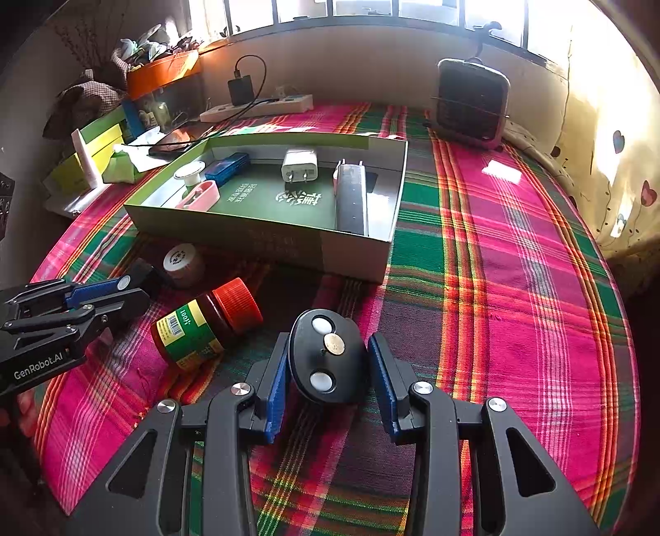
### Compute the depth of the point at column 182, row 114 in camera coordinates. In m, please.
0.51 meters

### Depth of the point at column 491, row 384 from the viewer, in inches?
4 inches

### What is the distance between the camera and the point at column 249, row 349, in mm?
130 millimeters

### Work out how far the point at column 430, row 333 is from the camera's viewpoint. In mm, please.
130 millimeters

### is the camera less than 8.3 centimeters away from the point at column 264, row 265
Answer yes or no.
no

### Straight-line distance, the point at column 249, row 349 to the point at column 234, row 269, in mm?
62 millimeters

